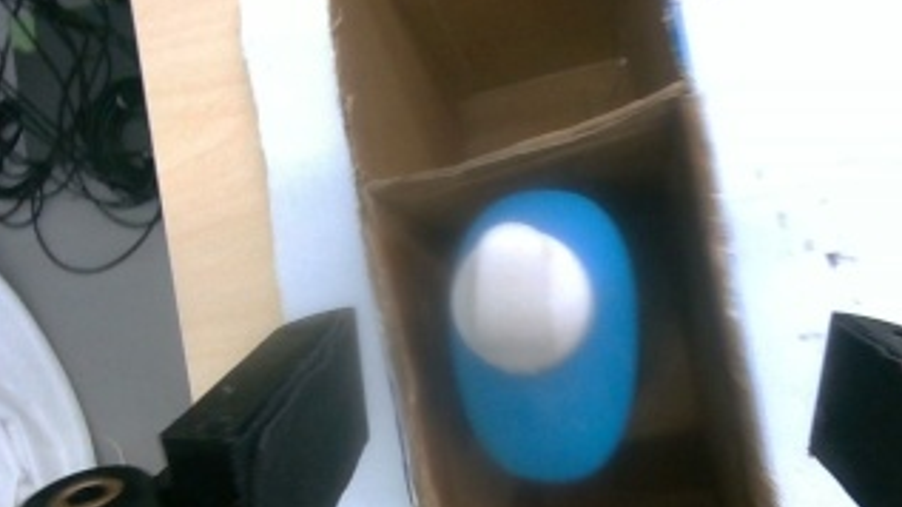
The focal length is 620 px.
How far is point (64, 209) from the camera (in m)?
1.128
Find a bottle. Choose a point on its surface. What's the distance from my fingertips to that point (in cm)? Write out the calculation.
Where the fingertips would meet: pixel (585, 360), depth ≈ 11.2 cm
Bottle: pixel (544, 337), depth ≈ 13.8 cm
Forward = object depth - fingertip depth = 13.8 - 11.2 = 2.6 cm
Right of the fingertips ≈ -0.7 cm
Down from the fingertips ≈ -0.4 cm
Total distance = √(forward² + right² + down²) = √(2.6² + (-0.7)² + (-0.4)²) = 2.7 cm
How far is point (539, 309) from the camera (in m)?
0.135
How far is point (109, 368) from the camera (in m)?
1.101
